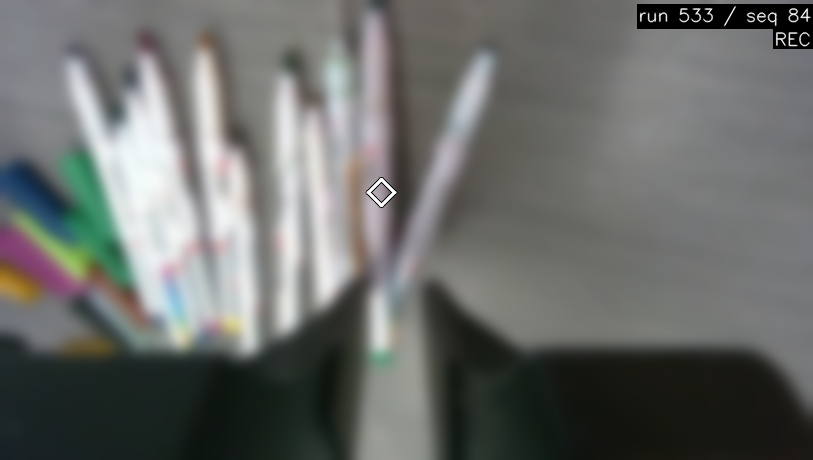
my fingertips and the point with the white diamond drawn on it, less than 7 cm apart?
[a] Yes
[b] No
[a]
